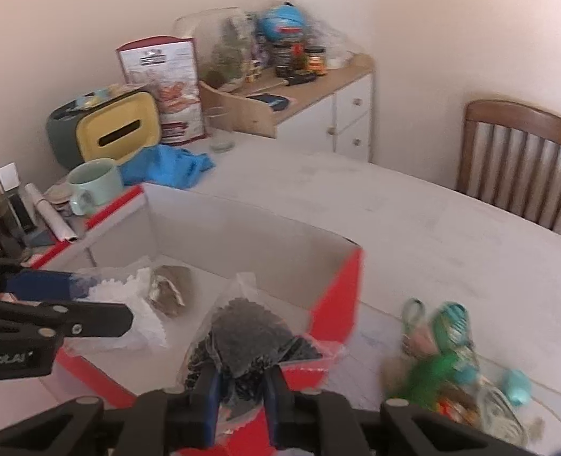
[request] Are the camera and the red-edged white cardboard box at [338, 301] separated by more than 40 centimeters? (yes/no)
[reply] No
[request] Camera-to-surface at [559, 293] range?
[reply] Approx. 42.2 centimeters
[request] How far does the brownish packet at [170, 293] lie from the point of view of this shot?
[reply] Approx. 41.0 centimeters
